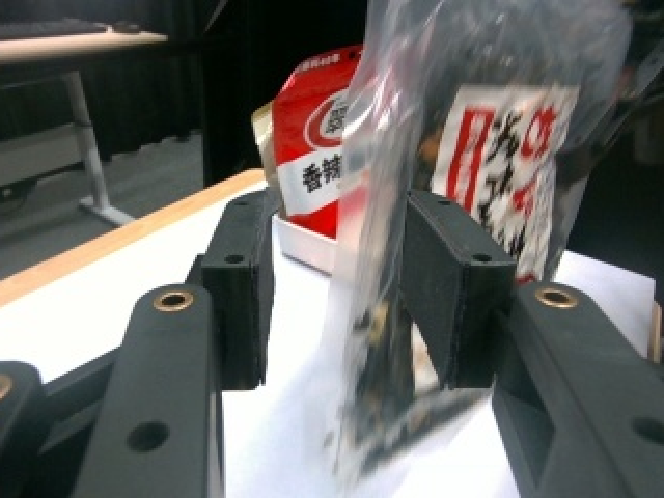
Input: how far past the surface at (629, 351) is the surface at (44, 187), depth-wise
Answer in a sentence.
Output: The depth gap between the surface at (629, 351) and the farther surface at (44, 187) is 200 centimetres.
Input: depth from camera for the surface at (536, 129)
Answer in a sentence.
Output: The surface at (536, 129) appears at a camera distance of 20 centimetres.
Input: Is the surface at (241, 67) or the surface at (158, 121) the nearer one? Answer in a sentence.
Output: The nearer to the camera, of the surface at (241, 67) and the surface at (158, 121), is the surface at (241, 67).
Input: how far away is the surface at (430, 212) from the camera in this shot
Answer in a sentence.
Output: From where the picture was taken, the surface at (430, 212) is about 10 centimetres away.
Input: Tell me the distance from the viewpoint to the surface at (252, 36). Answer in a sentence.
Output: In camera coordinates, the surface at (252, 36) has a depth of 122 centimetres.
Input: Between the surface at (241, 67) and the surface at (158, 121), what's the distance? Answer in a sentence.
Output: Going straight from the surface at (241, 67) to the surface at (158, 121) covers 137 centimetres.
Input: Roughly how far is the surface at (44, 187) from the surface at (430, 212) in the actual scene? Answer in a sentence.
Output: The surface at (44, 187) and the surface at (430, 212) sit about 242 centimetres from each other.
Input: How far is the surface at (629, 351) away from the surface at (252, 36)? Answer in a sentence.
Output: The Euclidean distance from the surface at (629, 351) to the surface at (252, 36) measures 133 centimetres.
